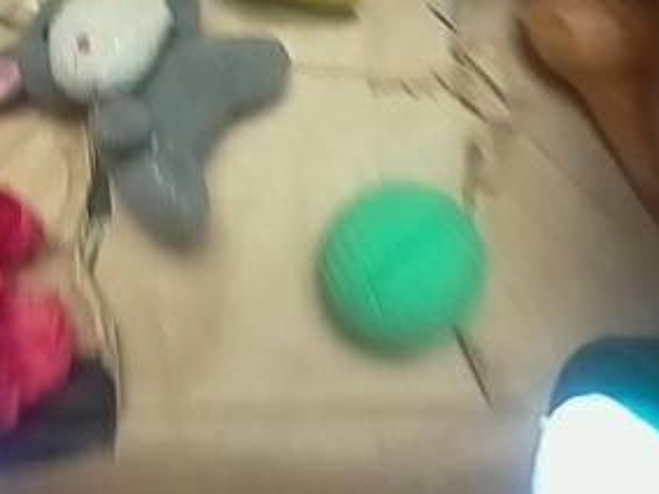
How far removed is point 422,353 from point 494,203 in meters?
0.04

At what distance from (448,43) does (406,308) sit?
80 millimetres

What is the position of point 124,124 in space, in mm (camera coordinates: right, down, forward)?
(-46, -27, 169)

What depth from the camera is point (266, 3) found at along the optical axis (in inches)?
8.29

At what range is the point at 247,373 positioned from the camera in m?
0.20

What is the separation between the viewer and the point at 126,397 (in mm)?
199

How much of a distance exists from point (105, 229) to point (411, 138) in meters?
0.09

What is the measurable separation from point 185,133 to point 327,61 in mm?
54

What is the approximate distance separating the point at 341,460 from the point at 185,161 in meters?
0.09

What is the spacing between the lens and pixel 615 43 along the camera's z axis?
202mm

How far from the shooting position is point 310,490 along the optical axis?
0.673ft

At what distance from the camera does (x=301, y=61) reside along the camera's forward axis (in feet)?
0.70

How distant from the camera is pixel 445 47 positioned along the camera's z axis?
218mm

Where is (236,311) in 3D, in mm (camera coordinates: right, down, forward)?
(-24, 17, 206)

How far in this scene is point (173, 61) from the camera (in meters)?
0.18

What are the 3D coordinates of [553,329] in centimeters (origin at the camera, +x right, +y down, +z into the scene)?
(6.0, 2.2, 21.8)

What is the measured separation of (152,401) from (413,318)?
0.231 ft

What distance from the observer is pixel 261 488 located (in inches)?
8.00
